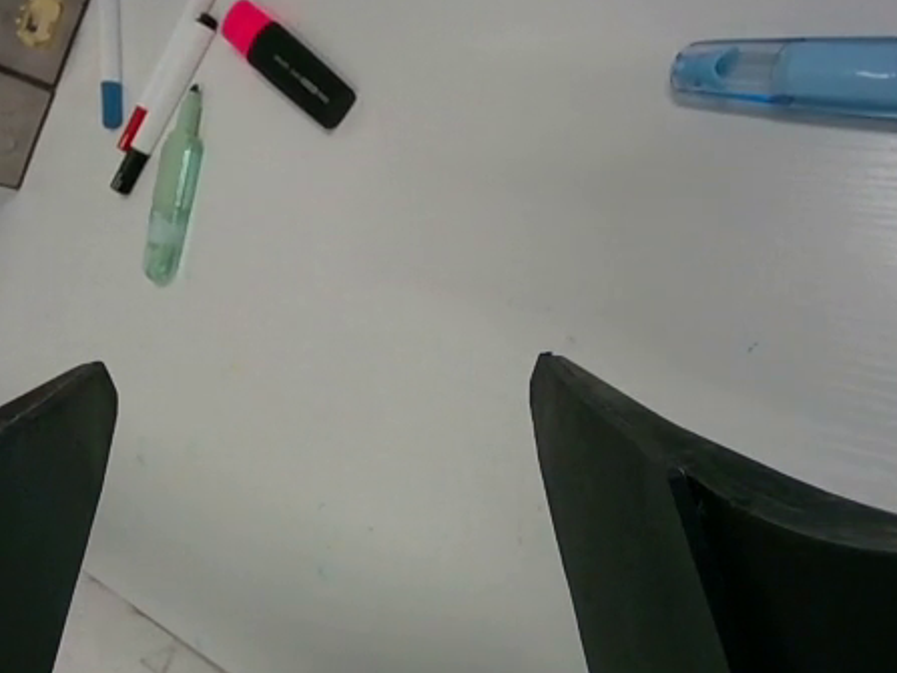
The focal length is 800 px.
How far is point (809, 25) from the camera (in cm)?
27.8
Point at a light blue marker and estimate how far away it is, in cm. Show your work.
Pixel: (881, 77)
Edge pixels: (828, 39), (828, 115)
Apparent size = 115 − 39 = 76 px
True size ≈ 2.5 cm
Depth = focal length × true size / apparent size = 800 × 2.5 / 76 = 26.3 cm
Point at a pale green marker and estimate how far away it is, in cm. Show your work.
Pixel: (181, 151)
Edge pixels: (155, 284), (195, 85)
Apparent size = √((195 − 155)² + (284 − 85)²) = 203 px
True size ≈ 11.9 cm
Depth = focal length × true size / apparent size = 800 × 11.9 / 203 = 46.9 cm
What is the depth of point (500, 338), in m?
0.329
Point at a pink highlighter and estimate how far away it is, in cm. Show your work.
Pixel: (279, 57)
Edge pixels: (271, 83), (303, 45)
Apparent size = √((303 − 271)² + (83 − 45)²) = 50 px
True size ≈ 2.6 cm
Depth = focal length × true size / apparent size = 800 × 2.6 / 50 = 41.6 cm
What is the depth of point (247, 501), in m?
0.396
